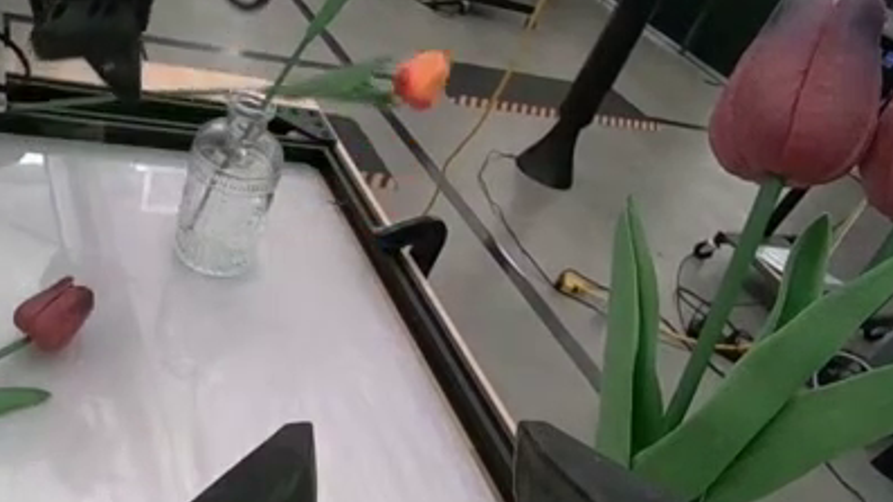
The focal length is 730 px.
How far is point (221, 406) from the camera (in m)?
0.46
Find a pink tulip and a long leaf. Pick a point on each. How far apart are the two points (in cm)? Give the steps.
Pink tulip: pixel (795, 115), depth ≈ 15.7 cm
Long leaf: pixel (840, 417), depth ≈ 17.2 cm
Gap in the image plane ≈ 7.1 cm
Depth gap = 17.2 - 15.7 = 1.5 cm
Straight-line distance = sqrt(gap in the image plane^2 + depth gap^2) = sqrt(7.1^2 + 1.5^2) = 7.3 cm
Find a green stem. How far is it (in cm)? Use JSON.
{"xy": [770, 190], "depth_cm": 17.0}
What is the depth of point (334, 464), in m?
0.45
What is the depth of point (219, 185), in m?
0.52
